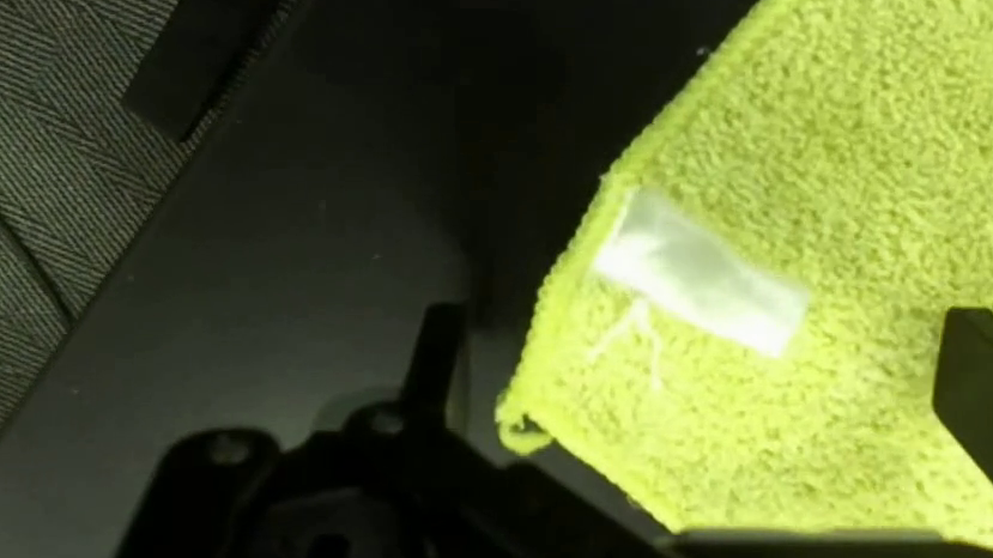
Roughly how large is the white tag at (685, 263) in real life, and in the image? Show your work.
Real size ≈ 3.9 cm
Edges: (616, 225), (797, 326)
Size in pixels = √((797 − 616)² + (326 − 225)²) = 207 px
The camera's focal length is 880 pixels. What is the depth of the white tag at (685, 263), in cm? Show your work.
Distance from the camera = focal length × real size ÷ size in pixels = 880 × 3.9 ÷ 207 = 16.6 cm
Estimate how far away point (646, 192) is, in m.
0.161
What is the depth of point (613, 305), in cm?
16.5
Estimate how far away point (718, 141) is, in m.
0.159
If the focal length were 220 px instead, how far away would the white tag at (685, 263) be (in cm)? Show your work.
Distance from the camera = focal length × real size ÷ size in pixels = 220 × 3.9 ÷ 207 = 4.1 cm
